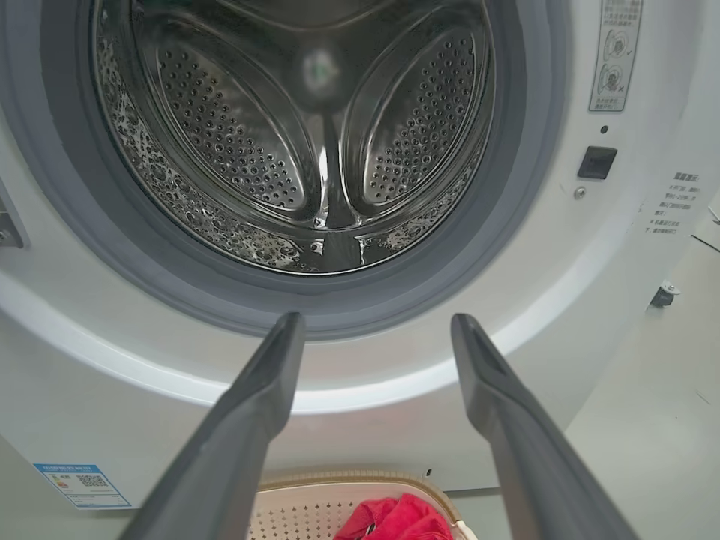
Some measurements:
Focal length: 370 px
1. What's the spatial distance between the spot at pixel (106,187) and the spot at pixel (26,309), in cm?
About 10.3 centimetres.
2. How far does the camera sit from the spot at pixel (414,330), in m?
About 0.308 metres.
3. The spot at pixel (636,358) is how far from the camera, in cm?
I'd estimate 70.5 centimetres.
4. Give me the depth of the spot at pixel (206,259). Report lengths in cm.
It's 30.8 centimetres away.
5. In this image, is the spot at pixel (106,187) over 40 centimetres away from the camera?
no
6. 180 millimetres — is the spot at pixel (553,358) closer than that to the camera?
no
